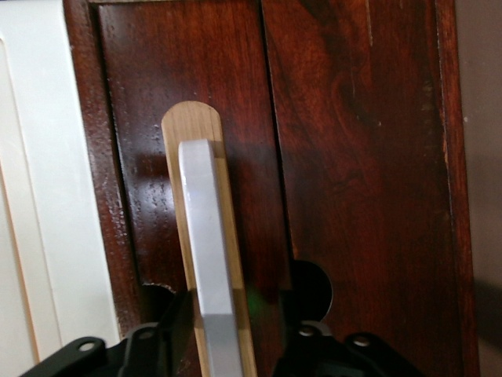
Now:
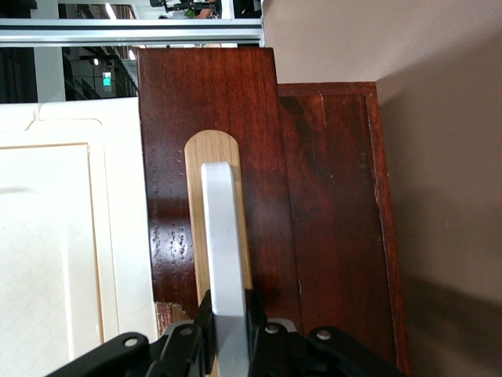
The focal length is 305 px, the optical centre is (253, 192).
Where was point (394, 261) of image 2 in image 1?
[467, 248]
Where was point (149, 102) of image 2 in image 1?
moved
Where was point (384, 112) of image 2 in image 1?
[464, 16]
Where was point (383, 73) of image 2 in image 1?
out of view
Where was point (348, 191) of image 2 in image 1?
[404, 146]
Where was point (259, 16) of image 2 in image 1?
out of view
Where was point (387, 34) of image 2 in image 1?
out of view
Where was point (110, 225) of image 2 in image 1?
[36, 209]
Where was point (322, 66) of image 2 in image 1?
out of view
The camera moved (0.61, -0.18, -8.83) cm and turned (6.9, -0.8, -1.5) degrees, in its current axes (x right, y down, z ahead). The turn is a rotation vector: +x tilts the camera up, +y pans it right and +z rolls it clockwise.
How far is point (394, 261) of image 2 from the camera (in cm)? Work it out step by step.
In image 1: (467, 248)
Lens distortion: small
Without the rotation = (467, 248) rotated by (-6.9, 0.8, 1.5) degrees = (478, 294)
Shift in x = 478 − 394 = 84 px
Pixels from centre = 478 − 253 = 225 px
Depth = (focal length × move right − pixels from centre × move ahead) / shift = (305 × 0.61 − 225 × (-8.83)) / 84 = (186.05 − (-1986.75)) / 84 = 2172.8 / 84 = 25.9 cm
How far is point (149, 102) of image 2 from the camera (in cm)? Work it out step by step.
In image 1: it moved, so can't triangulate
Depth by eye ≈ 17.0 cm
